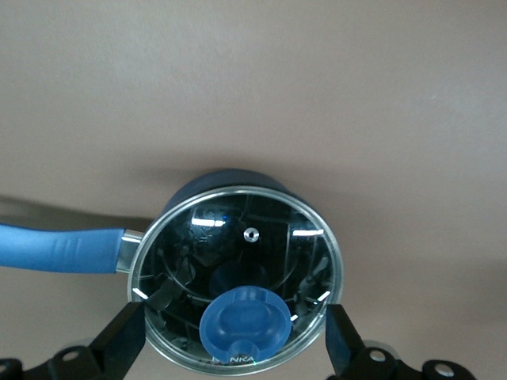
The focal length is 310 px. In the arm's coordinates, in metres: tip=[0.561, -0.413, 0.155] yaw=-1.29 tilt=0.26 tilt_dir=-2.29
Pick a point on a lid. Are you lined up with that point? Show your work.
Lid: pixel (230, 237)
Where the gripper would land: (227, 243)
Offset right in the picture ≈ 0.002 m
Offset up in the picture ≈ 0.005 m
Picture right, in the arm's axes = (cos(yaw), sin(yaw)) = (cos(-1.29), sin(-1.29)) = (0.277, -0.961)
Picture up, in the arm's axes = (-sin(yaw), cos(yaw)) = (0.961, 0.277)
Move = offset right · picture right + offset up · picture up = 0.002 · (0.277, -0.961) + 0.005 · (0.961, 0.277) = (0.005, -0.001) m
Target = tip + move = (0.561, -0.413) + (0.005, -0.001) = (0.566, -0.414) m
Length of the move = √(0.005² + (-0.001)²) = 0.005 m
Lined up (within 0.02 m)? 0.005 < 0.02, so yes
